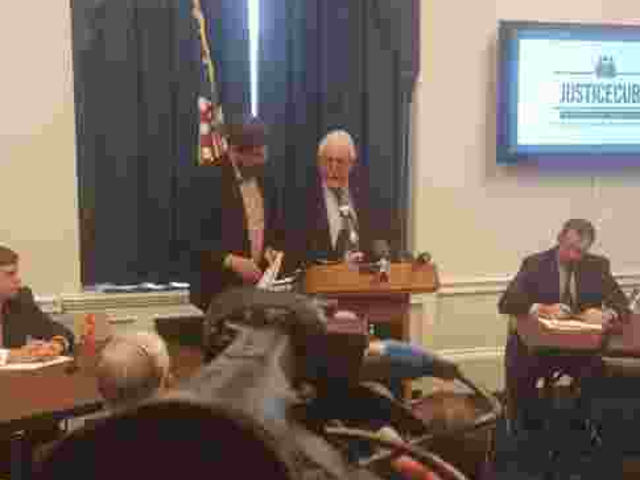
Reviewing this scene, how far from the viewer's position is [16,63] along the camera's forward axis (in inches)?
201

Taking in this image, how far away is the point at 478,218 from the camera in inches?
231

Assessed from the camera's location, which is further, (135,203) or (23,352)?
(135,203)

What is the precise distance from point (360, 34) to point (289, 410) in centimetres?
495

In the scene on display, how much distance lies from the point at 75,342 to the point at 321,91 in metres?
1.91

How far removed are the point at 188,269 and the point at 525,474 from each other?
2072 mm

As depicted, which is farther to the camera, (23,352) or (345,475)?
(23,352)

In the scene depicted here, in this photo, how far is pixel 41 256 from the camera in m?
5.23

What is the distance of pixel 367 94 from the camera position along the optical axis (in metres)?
5.51

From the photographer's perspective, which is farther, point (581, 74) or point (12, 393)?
point (581, 74)

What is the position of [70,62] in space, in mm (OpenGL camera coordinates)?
(-1264, 904, -5142)

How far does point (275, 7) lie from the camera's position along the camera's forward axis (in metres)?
5.37

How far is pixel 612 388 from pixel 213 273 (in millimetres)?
2644

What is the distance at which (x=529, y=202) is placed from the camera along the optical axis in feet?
19.5

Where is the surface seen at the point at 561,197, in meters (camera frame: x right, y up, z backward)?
(1.49, 0.26, -5.99)

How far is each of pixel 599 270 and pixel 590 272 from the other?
58 millimetres

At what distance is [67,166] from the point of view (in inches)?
205

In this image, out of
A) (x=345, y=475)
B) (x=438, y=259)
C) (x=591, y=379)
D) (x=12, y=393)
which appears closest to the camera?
(x=345, y=475)

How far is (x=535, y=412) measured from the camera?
17.2 feet

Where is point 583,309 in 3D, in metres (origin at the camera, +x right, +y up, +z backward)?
(1.42, -0.37, -5.20)

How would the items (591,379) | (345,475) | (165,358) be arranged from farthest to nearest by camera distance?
1. (591,379)
2. (165,358)
3. (345,475)

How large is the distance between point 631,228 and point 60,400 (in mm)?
3925

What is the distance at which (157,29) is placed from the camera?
517 cm
